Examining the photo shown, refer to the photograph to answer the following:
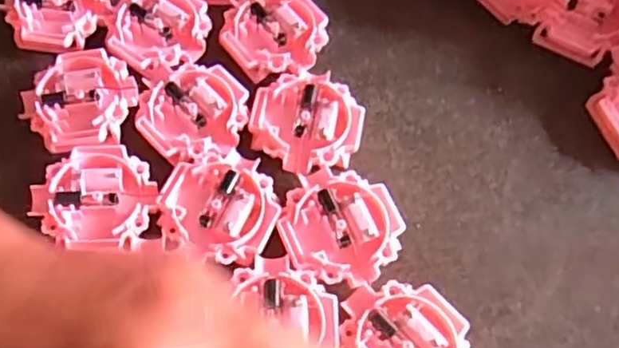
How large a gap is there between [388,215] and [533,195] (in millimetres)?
78

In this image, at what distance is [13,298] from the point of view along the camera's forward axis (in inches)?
6.57

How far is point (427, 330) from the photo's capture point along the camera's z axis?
26.2cm

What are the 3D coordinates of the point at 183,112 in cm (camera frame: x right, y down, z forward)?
(-6.2, -2.9, 30.0)

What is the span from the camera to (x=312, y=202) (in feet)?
0.930

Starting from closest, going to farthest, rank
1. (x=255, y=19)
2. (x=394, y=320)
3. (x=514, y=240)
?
(x=394, y=320) < (x=514, y=240) < (x=255, y=19)

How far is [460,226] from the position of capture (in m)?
0.302

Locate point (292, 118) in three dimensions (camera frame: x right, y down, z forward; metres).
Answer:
(-0.009, -0.027, 0.308)

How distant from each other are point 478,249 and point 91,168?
180 millimetres

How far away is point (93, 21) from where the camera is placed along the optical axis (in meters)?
0.318

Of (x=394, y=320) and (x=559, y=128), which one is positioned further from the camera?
(x=559, y=128)

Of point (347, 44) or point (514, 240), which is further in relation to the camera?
point (347, 44)

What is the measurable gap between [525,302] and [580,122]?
0.103 metres

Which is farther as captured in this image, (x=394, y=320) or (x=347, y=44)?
(x=347, y=44)

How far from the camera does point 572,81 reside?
349 millimetres

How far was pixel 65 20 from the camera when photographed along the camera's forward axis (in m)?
0.318

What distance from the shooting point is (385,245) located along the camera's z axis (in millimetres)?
278

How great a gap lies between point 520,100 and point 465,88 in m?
0.028

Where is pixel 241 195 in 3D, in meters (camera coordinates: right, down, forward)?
(-0.031, 0.010, 0.279)

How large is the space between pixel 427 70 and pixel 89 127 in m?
0.178

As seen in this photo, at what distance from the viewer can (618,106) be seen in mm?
333

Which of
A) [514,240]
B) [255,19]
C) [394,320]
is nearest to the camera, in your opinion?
[394,320]
